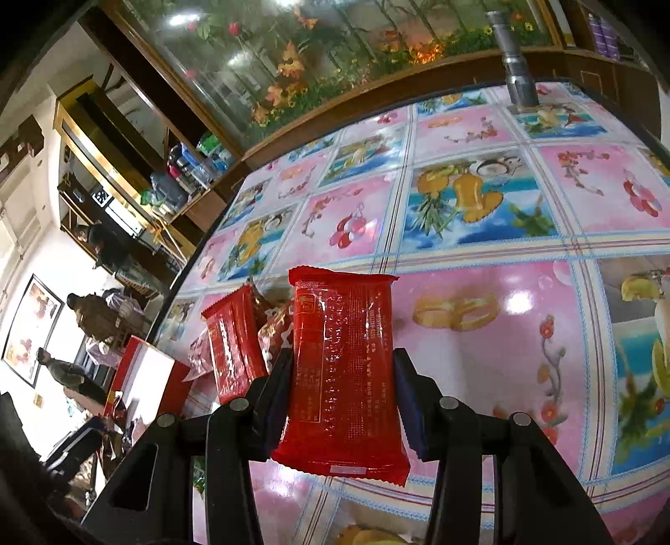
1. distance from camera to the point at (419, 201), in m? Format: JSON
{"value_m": 0.219}
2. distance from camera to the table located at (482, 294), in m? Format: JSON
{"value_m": 0.140}
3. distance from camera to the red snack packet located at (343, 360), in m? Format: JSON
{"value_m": 0.110}
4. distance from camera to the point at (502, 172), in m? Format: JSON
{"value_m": 0.185}
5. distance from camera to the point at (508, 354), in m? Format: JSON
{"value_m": 0.113}
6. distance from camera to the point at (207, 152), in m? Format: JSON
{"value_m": 1.191}
